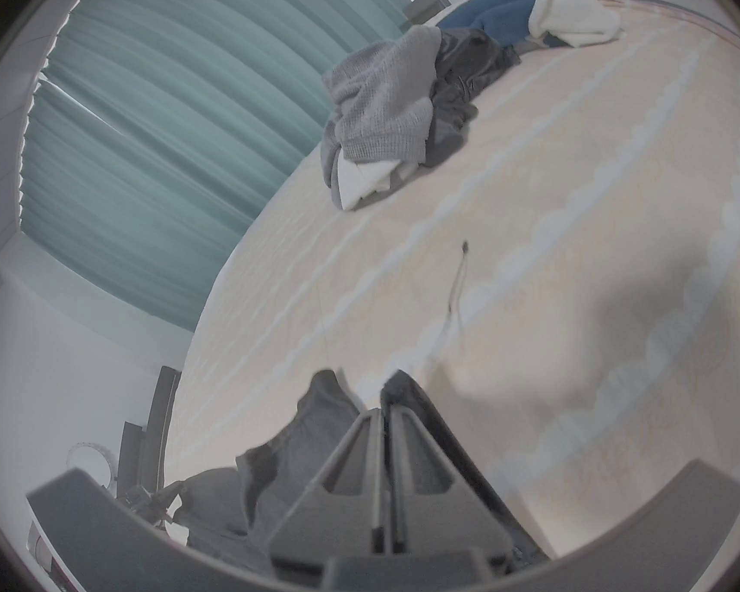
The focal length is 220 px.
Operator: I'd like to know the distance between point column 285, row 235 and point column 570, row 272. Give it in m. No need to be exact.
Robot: 0.46 m
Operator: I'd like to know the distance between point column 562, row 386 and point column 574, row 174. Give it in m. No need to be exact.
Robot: 0.12 m
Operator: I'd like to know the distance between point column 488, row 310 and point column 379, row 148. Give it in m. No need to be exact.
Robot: 0.16 m
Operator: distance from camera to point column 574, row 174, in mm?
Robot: 92 mm
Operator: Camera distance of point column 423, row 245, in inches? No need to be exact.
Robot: 6 in
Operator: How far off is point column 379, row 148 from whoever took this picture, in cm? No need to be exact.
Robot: 17 cm
